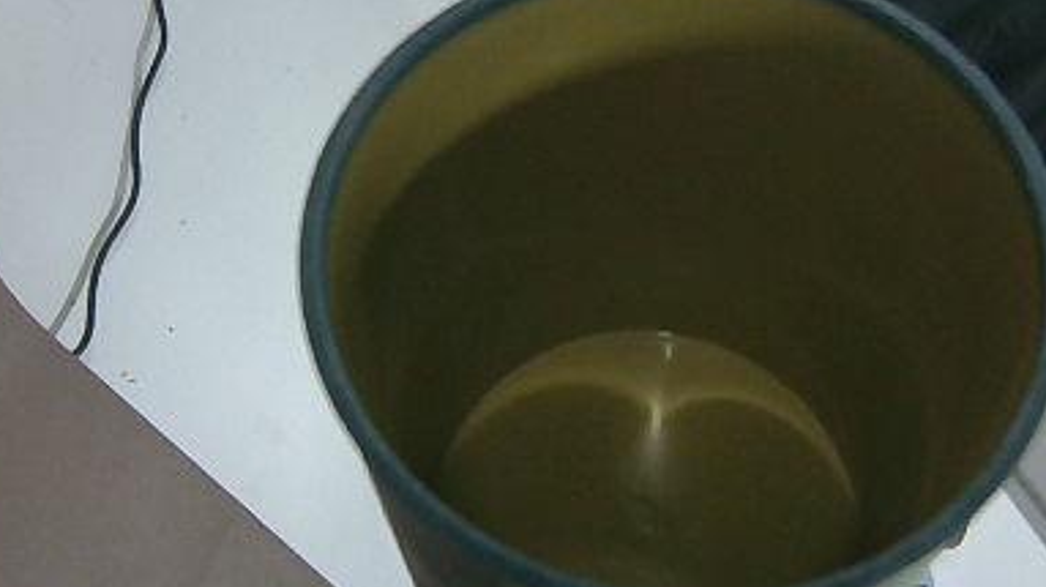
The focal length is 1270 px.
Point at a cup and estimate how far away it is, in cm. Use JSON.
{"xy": [689, 274], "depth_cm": 18.5}
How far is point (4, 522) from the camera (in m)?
0.393
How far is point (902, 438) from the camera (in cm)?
16.6
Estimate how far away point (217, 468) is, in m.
0.586
